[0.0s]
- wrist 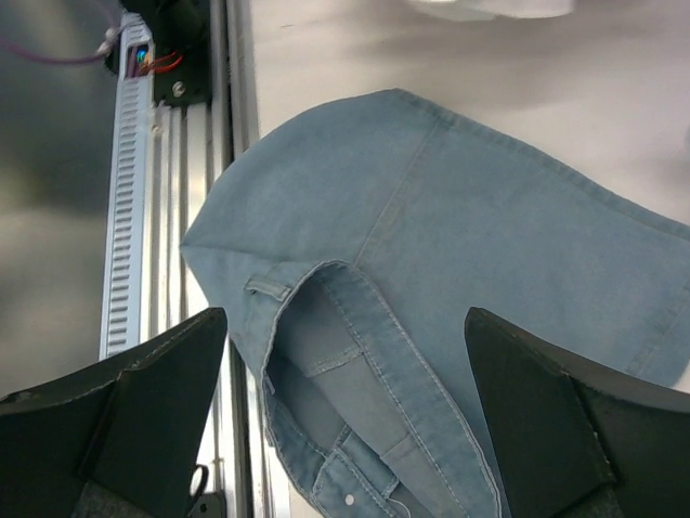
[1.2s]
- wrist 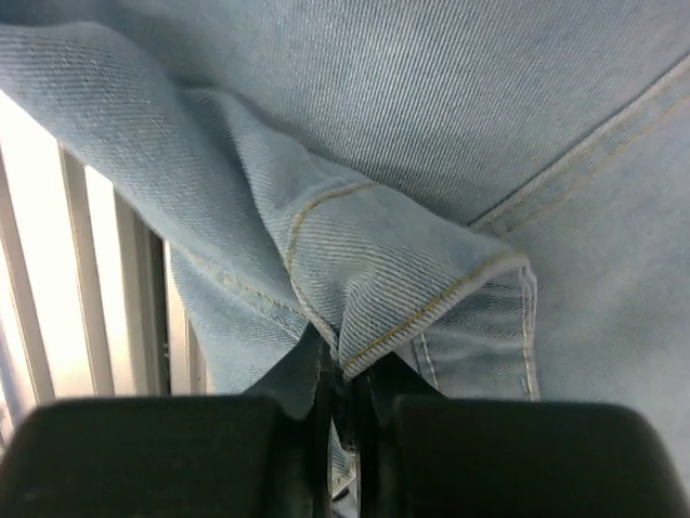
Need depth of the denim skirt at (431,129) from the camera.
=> Close to 12.4 cm.
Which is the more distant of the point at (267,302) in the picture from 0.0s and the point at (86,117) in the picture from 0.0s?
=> Looks like the point at (86,117) in the picture from 0.0s.
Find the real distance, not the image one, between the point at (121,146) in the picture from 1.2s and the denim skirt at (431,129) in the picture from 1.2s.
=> Best guess: 8.5 cm.
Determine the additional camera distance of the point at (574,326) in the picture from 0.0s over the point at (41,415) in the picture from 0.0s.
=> It's 30.7 cm deeper.
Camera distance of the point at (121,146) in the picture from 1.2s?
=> Estimated at 11.1 cm.
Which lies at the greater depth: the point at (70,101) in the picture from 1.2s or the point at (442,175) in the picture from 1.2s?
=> The point at (442,175) in the picture from 1.2s, I'd say.
